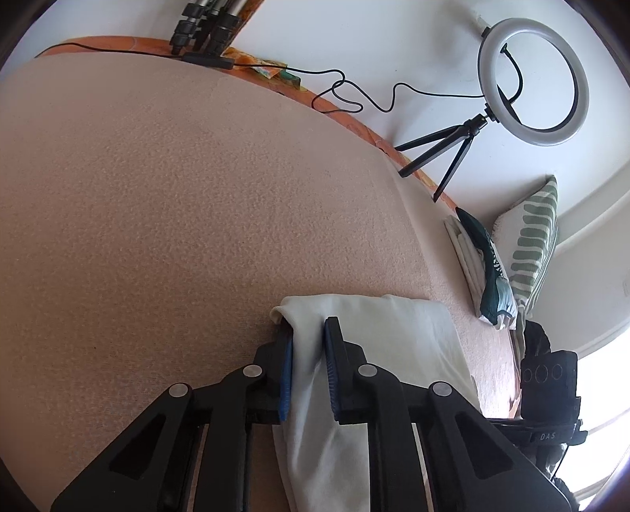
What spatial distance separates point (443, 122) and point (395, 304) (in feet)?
1.512

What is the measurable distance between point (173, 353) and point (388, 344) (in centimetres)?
12.8

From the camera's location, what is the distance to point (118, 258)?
0.289ft

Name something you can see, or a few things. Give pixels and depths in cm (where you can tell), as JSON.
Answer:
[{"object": "ring light", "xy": [532, 82]}, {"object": "striped green cushion", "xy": [536, 252]}, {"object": "pinkish fleece blanket", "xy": [196, 216], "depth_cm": 12.5}]

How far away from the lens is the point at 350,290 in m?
0.171

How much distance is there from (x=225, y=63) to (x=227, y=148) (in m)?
0.180

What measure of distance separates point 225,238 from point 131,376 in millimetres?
89

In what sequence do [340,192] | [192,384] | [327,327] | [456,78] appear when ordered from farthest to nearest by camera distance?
1. [456,78]
2. [340,192]
3. [327,327]
4. [192,384]

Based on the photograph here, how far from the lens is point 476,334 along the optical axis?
30.2 cm

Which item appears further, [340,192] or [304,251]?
[340,192]

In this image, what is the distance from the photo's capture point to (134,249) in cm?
9.5

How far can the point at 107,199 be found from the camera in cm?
9.3

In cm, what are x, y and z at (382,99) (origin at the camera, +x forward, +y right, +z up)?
(37.3, 12.7, 29.2)

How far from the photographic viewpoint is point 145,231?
0.336 ft

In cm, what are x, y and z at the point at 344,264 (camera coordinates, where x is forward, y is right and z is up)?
(18.0, 2.2, -0.6)

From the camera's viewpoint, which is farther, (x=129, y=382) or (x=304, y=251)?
(x=304, y=251)

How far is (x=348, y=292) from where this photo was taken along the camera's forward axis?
6.65 inches

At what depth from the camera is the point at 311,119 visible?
0.274 metres
